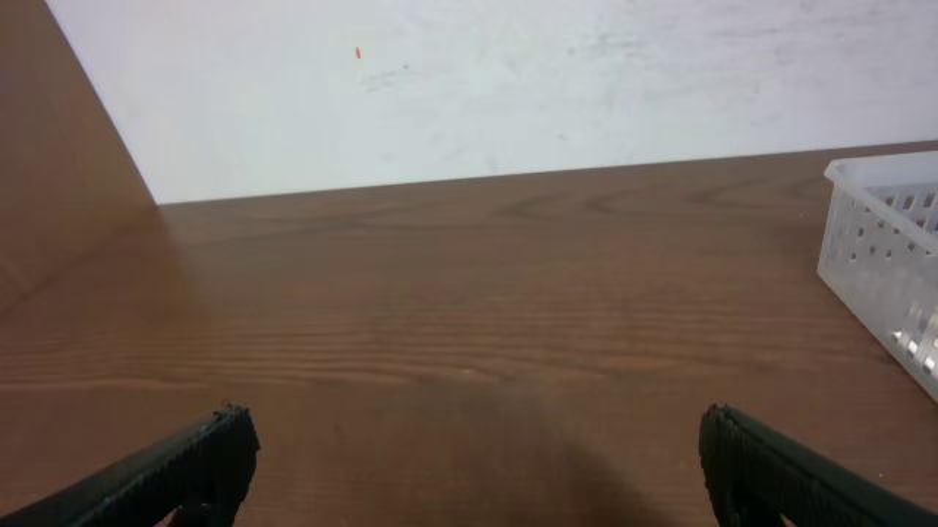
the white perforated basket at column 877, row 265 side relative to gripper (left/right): right
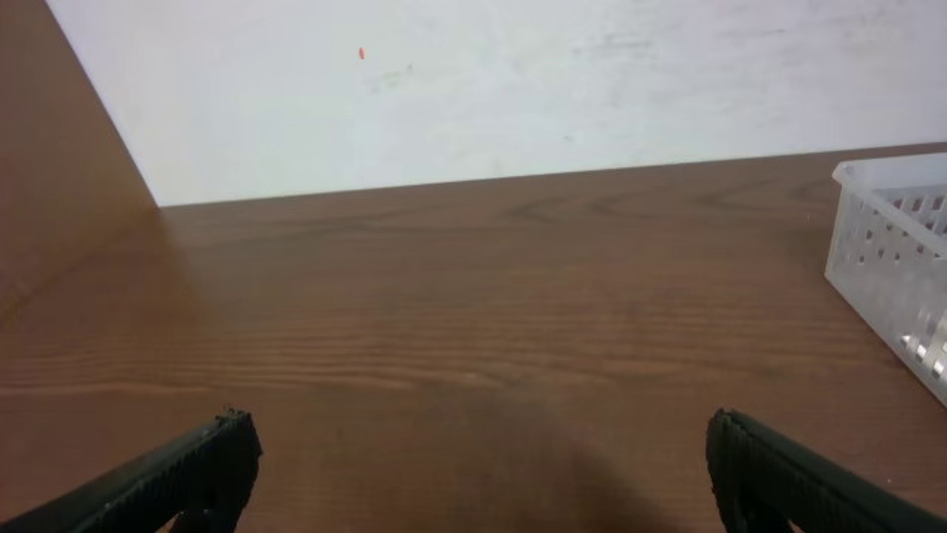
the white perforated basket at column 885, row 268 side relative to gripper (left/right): right
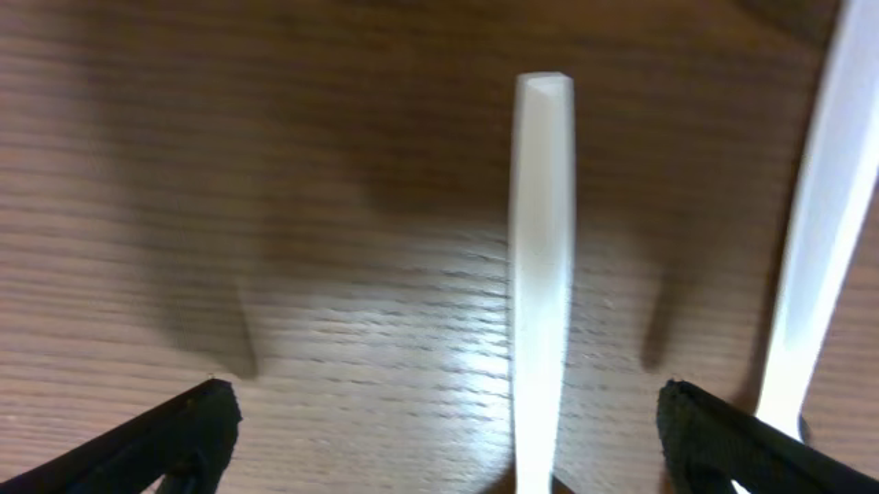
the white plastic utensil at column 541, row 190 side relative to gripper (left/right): right
